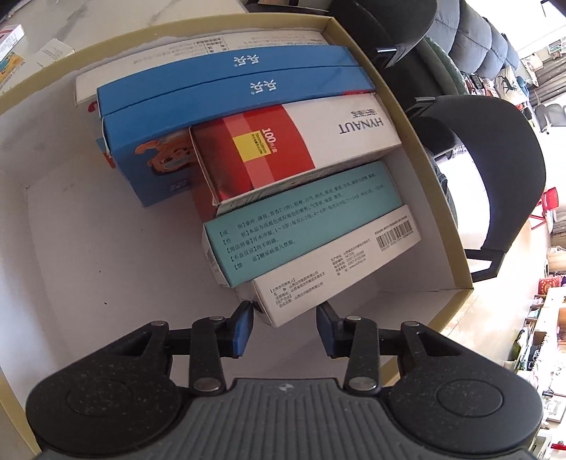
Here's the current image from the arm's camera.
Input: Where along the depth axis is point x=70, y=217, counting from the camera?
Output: 173 mm
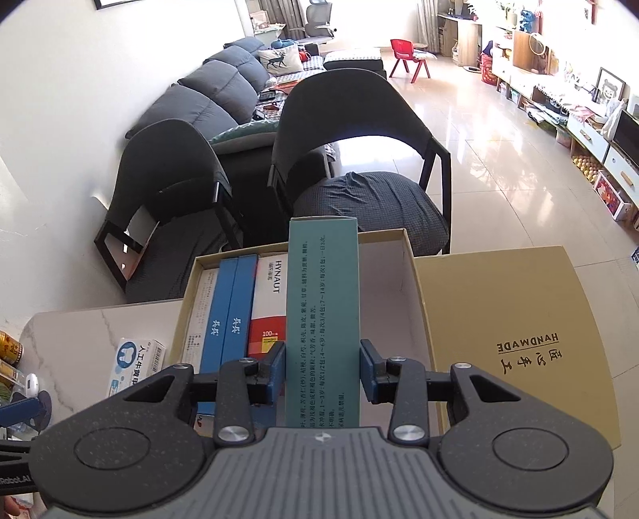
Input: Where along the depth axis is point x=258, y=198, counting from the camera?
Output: 1059 mm
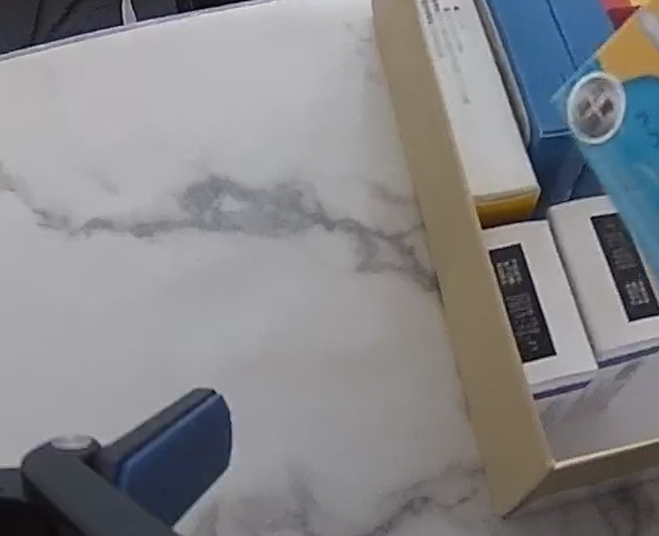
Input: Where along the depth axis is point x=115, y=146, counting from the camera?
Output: 395 mm
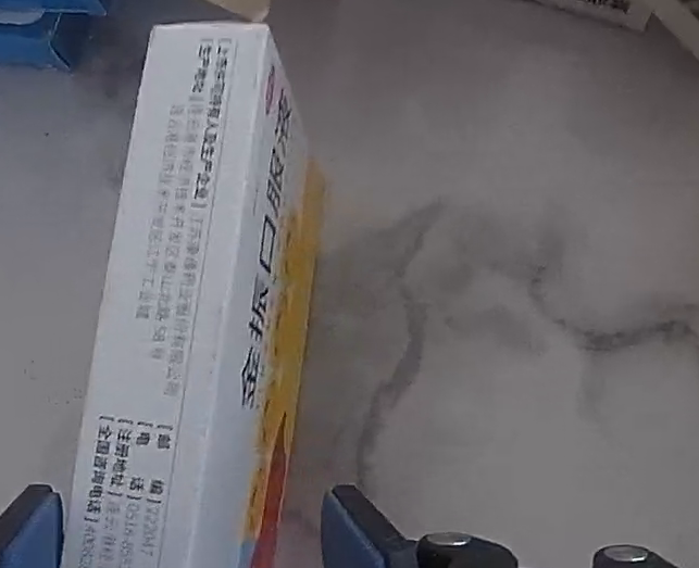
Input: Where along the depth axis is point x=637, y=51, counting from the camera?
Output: 264 mm
